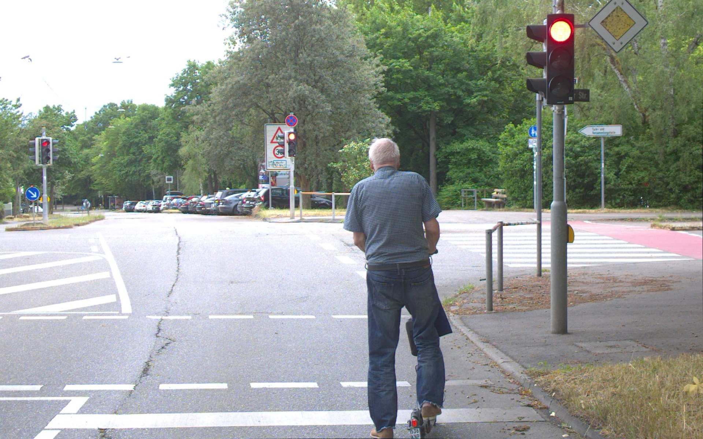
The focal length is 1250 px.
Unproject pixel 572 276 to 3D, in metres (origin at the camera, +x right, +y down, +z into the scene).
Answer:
(3.57, 0.97, 20.09)

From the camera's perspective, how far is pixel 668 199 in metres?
43.4

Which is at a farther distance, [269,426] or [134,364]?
[134,364]

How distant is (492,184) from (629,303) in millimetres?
44476

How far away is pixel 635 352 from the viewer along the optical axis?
11025mm

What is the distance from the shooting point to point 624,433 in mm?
7089

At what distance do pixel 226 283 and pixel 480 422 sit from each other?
1059 centimetres

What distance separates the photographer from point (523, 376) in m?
10.0

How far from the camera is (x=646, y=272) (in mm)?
20665

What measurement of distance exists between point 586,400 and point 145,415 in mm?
2946

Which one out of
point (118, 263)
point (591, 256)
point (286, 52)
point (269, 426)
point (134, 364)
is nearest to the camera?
point (269, 426)

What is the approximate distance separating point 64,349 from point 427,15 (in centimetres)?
5060

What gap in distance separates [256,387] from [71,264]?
41.7 feet

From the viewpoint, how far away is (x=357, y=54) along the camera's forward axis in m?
52.9

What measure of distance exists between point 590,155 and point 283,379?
34.9 metres

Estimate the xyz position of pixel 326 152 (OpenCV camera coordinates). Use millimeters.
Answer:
(-952, -2615, 52987)

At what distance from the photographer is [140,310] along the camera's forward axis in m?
15.0

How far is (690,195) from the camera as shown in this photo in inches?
1689

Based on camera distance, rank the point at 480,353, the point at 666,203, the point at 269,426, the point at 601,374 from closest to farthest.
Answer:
the point at 269,426
the point at 601,374
the point at 480,353
the point at 666,203

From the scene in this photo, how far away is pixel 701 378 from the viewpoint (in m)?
7.99

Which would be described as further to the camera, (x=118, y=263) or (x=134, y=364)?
(x=118, y=263)

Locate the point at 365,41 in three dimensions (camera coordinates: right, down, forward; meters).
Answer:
(0.67, -7.14, 52.02)

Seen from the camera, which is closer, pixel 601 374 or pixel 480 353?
pixel 601 374
